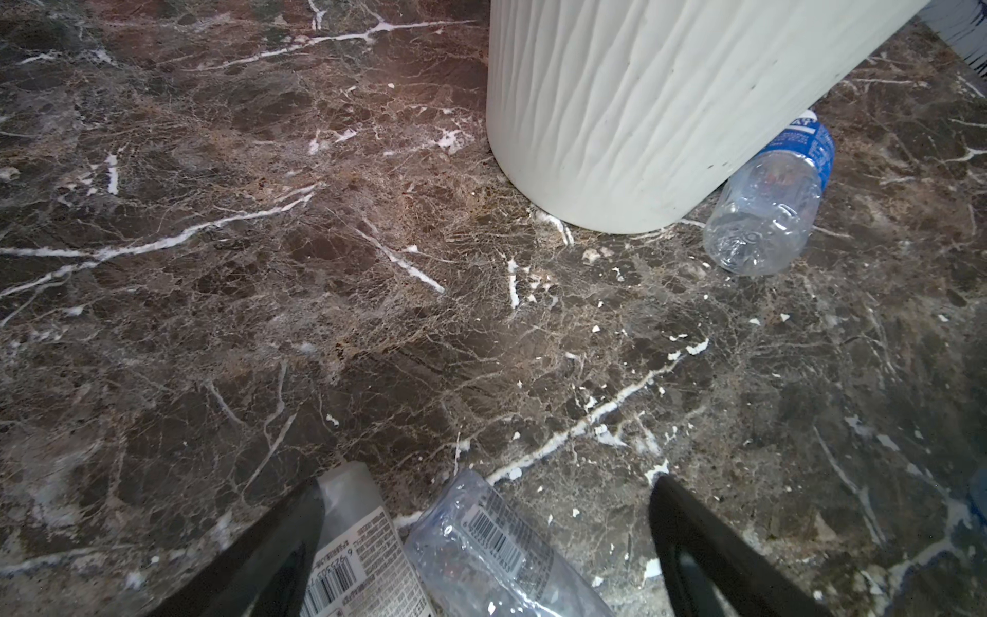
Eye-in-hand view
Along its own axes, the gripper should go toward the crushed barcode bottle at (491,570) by zero centimetres to the right and eight centimetres down.
